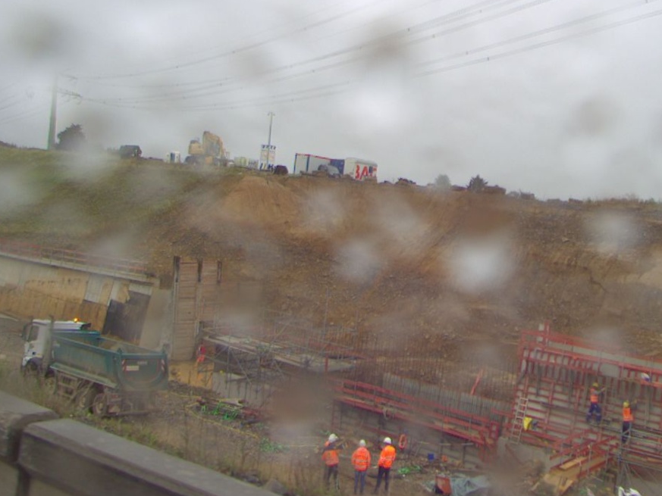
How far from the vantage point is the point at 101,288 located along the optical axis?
198 ft

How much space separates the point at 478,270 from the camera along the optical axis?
60642 millimetres

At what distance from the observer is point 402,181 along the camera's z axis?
242 ft

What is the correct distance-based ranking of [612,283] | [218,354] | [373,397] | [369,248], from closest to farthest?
1. [373,397]
2. [218,354]
3. [612,283]
4. [369,248]

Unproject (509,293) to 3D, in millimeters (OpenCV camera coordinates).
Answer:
(14118, 3490, 58213)

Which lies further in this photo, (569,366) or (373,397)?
(373,397)

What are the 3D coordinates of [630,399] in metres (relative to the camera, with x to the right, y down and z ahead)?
(13.23, 6.45, 31.85)

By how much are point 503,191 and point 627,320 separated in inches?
815

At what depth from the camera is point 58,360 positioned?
37.2m

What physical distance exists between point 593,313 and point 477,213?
15.7 meters

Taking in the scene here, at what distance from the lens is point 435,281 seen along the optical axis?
59470mm

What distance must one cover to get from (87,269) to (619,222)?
4365 cm

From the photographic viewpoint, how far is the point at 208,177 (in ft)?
250

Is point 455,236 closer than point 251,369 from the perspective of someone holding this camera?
No

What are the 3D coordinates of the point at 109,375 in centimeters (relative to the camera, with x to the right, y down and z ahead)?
(-969, 542, 3395)

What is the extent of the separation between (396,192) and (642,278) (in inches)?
1012

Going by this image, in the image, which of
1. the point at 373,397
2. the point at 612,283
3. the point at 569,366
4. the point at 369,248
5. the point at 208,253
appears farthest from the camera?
the point at 369,248

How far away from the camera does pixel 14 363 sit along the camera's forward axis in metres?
45.4

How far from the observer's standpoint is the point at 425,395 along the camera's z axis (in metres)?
41.6

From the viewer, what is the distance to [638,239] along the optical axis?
5885 cm

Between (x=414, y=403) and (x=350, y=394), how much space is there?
4257mm

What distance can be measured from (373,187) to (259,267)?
1648cm

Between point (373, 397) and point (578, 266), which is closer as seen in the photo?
point (373, 397)
